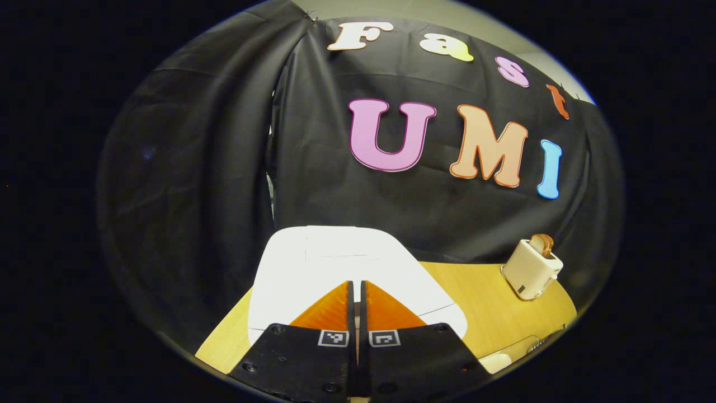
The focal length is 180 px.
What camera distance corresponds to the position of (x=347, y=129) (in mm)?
615

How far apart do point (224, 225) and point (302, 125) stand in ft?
1.59

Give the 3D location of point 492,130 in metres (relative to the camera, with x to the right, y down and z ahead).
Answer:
(0.478, -0.295, 0.452)

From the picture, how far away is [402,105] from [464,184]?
0.39m

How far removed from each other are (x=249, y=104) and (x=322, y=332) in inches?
26.52

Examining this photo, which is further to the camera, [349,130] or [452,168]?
[349,130]

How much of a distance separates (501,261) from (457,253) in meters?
0.25

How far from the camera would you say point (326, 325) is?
8.1cm

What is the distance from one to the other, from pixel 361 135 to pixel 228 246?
2.150 feet

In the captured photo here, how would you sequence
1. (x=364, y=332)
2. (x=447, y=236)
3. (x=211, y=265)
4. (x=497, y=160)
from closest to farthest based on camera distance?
(x=364, y=332), (x=211, y=265), (x=497, y=160), (x=447, y=236)

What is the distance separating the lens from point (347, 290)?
132 mm

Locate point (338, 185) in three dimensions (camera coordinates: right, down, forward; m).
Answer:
(-0.073, -0.077, 0.659)

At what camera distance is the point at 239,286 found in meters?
0.53

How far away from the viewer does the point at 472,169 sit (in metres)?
0.52

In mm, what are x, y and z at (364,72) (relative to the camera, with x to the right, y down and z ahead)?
(24, -571, 510)

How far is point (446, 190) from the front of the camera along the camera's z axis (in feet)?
1.92

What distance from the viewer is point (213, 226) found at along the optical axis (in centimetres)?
42.6

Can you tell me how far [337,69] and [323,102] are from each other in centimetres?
19.3

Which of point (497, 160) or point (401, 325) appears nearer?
point (401, 325)

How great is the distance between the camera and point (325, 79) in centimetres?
54.7

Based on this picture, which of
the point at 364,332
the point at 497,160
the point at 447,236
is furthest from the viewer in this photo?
the point at 447,236

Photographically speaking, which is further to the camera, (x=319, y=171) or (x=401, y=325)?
(x=319, y=171)

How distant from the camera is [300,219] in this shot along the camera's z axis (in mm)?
680
